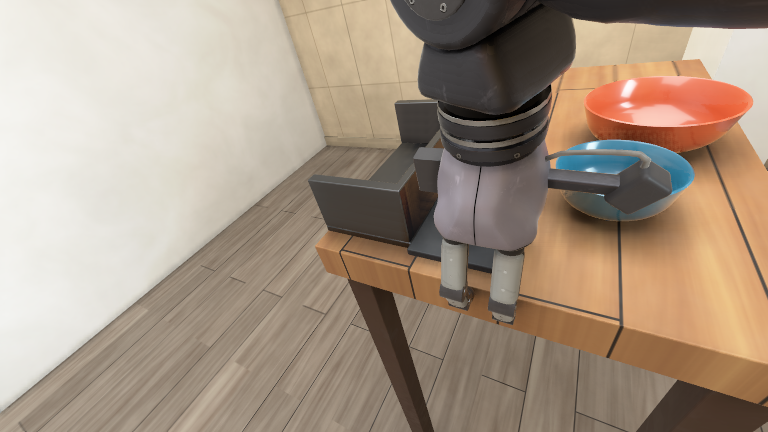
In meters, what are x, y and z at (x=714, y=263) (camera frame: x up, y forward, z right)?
(-0.040, 0.261, 0.276)

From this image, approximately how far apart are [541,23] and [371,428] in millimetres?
1099

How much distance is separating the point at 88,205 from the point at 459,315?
5.542 ft

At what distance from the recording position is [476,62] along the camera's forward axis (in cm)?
12.9

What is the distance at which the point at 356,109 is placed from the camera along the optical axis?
2.35 m

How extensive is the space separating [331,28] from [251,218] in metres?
1.35

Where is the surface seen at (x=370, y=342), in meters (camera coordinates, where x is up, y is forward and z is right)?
(-0.476, 1.173, -0.051)

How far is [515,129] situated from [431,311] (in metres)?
1.15

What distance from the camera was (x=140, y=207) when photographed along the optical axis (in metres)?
1.58

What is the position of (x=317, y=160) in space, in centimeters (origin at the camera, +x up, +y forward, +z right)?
(44.8, 251.9, -53.7)

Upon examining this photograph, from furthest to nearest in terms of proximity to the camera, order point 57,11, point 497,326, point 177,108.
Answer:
1. point 177,108
2. point 57,11
3. point 497,326

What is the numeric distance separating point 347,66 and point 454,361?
6.383 ft

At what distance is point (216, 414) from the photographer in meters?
1.08

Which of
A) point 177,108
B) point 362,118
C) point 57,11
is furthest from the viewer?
point 362,118

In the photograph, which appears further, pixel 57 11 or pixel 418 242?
pixel 57 11

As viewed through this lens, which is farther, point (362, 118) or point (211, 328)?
point (362, 118)

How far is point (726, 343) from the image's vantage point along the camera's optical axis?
21.4 cm

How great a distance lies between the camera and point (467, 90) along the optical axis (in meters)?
0.14

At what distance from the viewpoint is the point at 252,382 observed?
3.758 feet

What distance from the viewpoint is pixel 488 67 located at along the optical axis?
127mm

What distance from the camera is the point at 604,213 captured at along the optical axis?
0.961 ft

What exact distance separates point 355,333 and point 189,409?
25.09 inches

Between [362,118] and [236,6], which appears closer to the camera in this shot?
[236,6]
